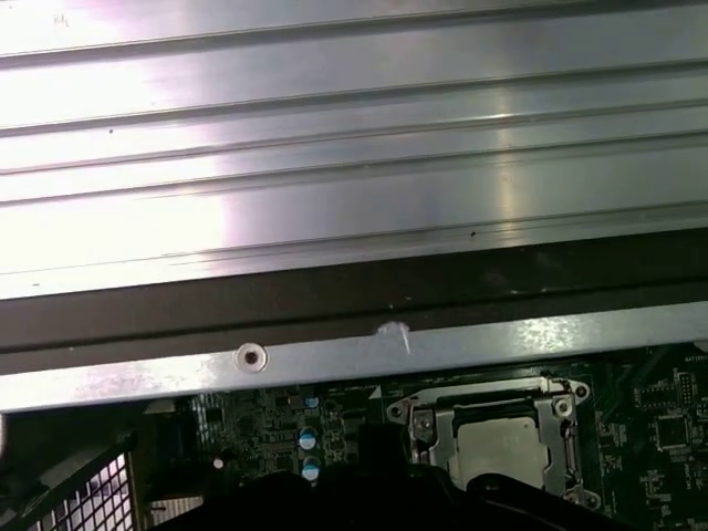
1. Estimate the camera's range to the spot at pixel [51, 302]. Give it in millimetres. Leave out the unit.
69
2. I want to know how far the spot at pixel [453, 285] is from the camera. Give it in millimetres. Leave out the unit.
69
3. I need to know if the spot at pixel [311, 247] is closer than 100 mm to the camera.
no
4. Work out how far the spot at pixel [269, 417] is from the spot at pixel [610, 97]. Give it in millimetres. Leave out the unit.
251
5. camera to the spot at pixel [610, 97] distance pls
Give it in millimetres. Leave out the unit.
240
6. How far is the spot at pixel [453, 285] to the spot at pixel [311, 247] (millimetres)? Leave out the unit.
177
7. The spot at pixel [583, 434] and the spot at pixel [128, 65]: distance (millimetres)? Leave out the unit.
309
